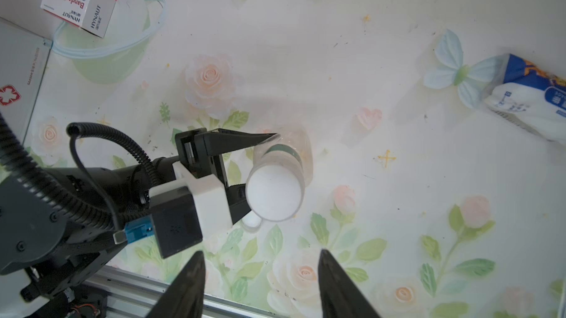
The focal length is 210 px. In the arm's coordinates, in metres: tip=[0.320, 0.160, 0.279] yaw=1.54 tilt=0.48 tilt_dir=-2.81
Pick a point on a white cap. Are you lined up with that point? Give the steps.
White cap: at (274, 193)
Spot straight below the gripper: (274, 220)
Offset right in the image ≈ 0.000 m
Offset up in the image ≈ 0.017 m
Image right, in the arm's axes = (cos(yaw), sin(yaw)) = (cos(1.54), sin(1.54)) = (0.031, 1.000)
Image up, in the arm's axes = (-sin(yaw), cos(yaw)) = (-1.000, 0.031)
Move = offset right × image right + offset up × image up = 0.000 × (0.031, 1.000) + 0.017 × (-1.000, 0.031) = (-0.017, 0.001) m
New position = tip + move = (0.320, 0.160) + (-0.017, 0.001) = (0.303, 0.161) m
Distance to move = √((-0.017)² + 0.001²) = 0.017 m
Lined up (within 0.02 m)? 0.017 < 0.02, so yes
